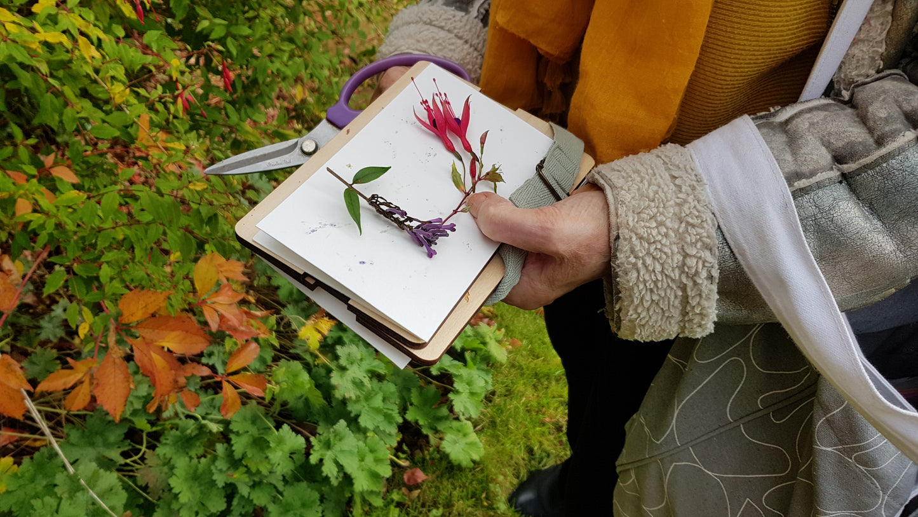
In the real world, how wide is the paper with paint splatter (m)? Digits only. 0.165
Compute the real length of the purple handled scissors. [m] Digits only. 0.187
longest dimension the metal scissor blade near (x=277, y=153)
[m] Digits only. 0.104
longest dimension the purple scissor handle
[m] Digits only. 0.109
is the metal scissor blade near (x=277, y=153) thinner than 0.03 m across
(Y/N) Y
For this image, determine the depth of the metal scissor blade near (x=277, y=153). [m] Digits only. 0.480
